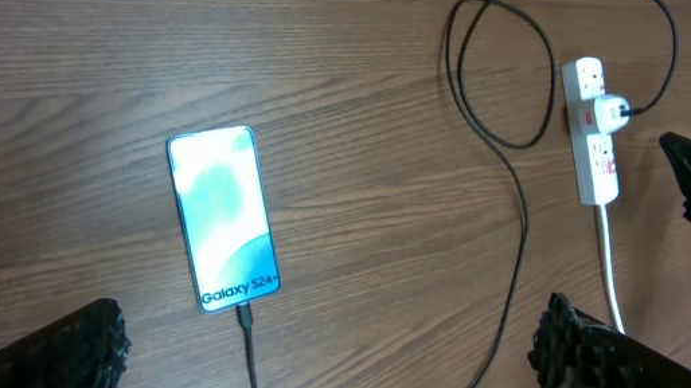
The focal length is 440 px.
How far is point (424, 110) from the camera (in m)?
0.505
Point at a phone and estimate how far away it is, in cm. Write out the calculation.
Pixel: (213, 155)
Endpoints: (208, 131), (240, 302)
Apparent size = √((240 - 208)² + (302 - 131)²) = 174 px
Physical size ≈ 15.7 cm
Depth = focal length × physical size / apparent size = 440 × 15.7 / 174 = 39.7 cm
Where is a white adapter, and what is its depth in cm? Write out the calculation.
Pixel: (596, 117)
Endpoints: (591, 58), (610, 200)
Apparent size = √((610 - 591)² + (200 - 58)²) = 143 px
Physical size ≈ 20.4 cm
Depth = focal length × physical size / apparent size = 440 × 20.4 / 143 = 62.8 cm
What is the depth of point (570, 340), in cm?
8.7
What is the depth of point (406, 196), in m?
0.492
